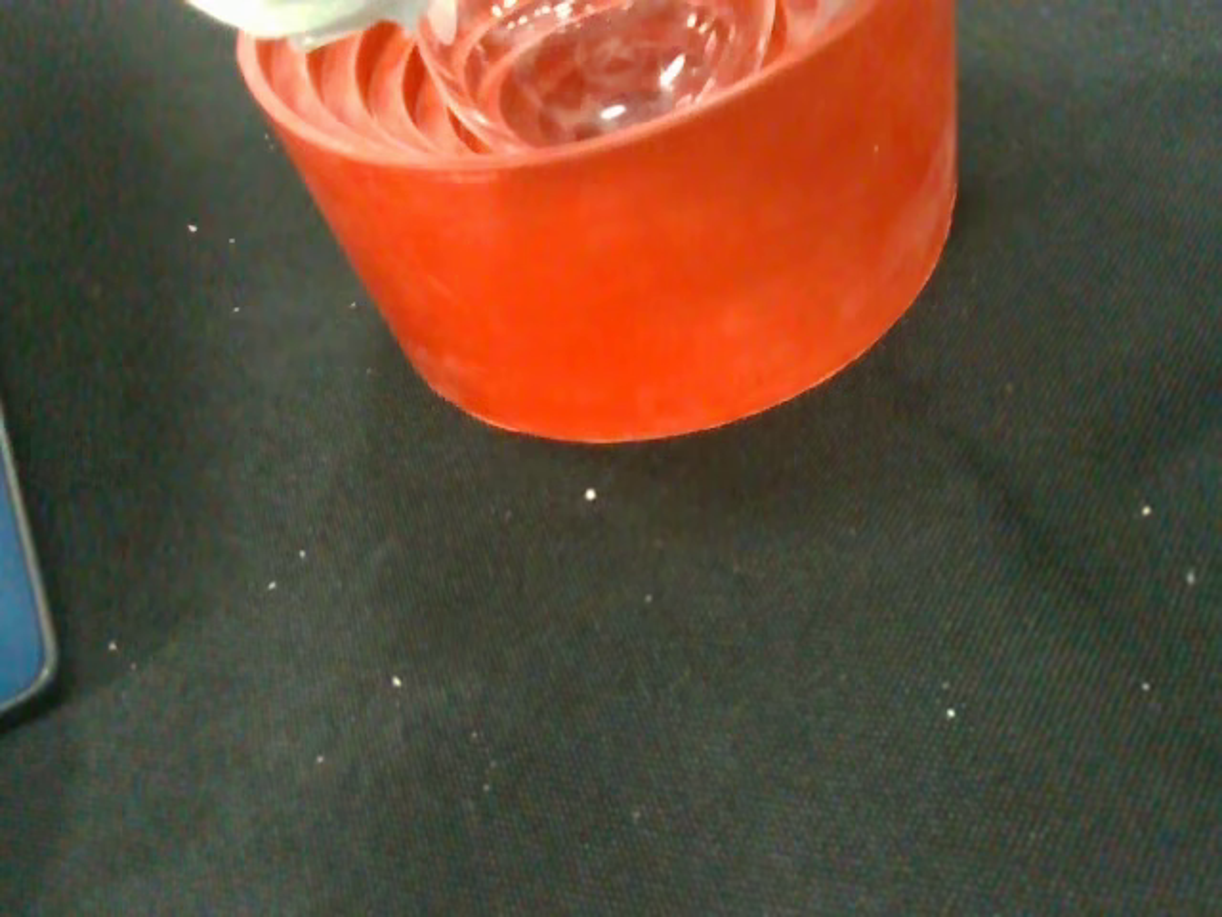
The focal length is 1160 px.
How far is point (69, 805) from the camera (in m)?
0.148
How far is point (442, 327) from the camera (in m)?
0.156
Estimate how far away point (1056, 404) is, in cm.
14.9
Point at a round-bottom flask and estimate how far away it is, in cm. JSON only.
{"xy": [583, 65], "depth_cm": 16.5}
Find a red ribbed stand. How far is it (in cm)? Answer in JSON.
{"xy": [631, 251], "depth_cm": 13.6}
